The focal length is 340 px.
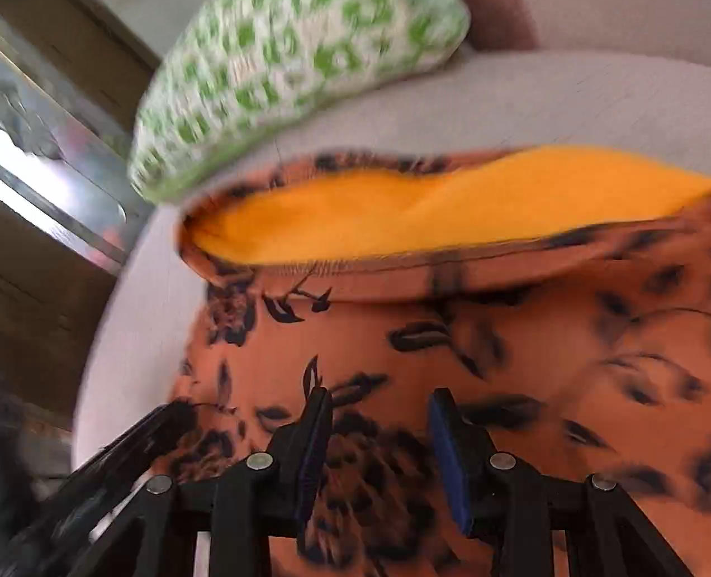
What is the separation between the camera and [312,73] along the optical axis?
30.0cm

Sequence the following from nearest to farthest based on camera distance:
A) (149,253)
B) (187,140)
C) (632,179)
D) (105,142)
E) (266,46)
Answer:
(632,179) < (266,46) < (187,140) < (149,253) < (105,142)

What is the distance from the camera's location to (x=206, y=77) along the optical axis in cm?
32.5

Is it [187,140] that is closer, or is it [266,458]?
[266,458]

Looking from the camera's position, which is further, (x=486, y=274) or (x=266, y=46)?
(x=266, y=46)

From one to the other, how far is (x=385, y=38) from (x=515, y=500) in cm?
34.7

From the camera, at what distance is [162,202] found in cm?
48.3

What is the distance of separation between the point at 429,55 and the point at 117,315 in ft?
1.954

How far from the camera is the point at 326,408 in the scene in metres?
0.116

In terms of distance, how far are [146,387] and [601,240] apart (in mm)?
428

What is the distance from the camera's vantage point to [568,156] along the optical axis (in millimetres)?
166

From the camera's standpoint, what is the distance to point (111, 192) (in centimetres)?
72.7

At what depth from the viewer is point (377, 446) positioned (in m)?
0.151

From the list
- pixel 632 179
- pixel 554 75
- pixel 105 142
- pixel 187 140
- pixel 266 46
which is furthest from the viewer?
pixel 105 142

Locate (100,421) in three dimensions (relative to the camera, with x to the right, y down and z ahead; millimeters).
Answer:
(-383, 191, 376)

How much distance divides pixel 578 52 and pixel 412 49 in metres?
0.180

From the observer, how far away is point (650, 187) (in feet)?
0.437

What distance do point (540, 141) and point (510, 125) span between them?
3.2cm

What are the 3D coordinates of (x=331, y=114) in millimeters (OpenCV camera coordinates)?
(-30, -202, 363)

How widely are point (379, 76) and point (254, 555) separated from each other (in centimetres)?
37.1

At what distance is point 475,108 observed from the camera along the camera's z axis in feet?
0.846

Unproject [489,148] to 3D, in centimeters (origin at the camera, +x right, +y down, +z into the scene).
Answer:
(9.9, -10.6, 22.9)

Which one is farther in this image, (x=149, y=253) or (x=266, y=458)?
(x=149, y=253)
